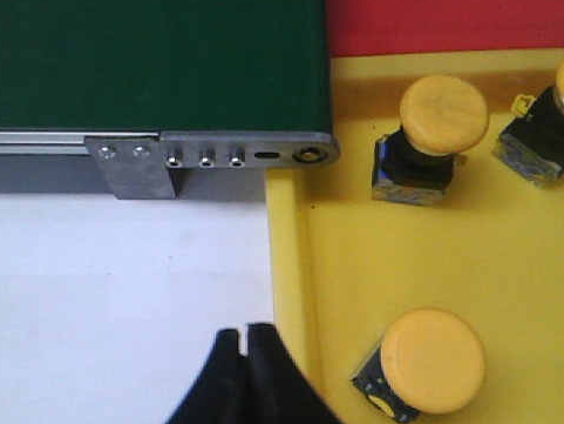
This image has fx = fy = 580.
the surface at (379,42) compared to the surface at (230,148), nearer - The surface at (230,148)
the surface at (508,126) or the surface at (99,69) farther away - The surface at (508,126)
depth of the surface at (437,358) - 0.218 metres
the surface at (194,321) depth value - 0.295 metres
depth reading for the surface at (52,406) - 0.276 metres
